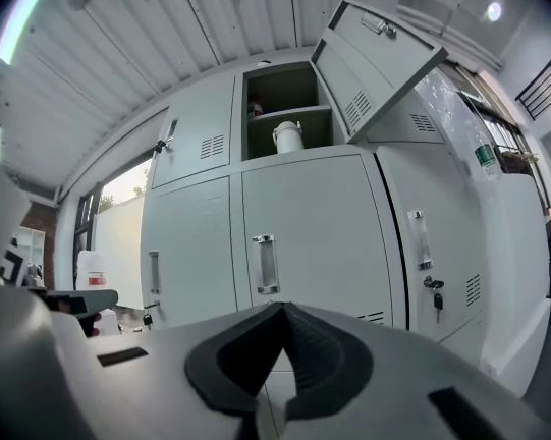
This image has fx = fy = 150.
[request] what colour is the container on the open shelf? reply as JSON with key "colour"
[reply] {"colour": "white"}
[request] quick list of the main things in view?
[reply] lockers, keys, white container, gripper, window
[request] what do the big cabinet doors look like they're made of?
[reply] They look like painted sheet metal.
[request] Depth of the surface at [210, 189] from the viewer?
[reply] 33.9 cm
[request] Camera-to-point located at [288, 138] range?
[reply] 36.8 cm
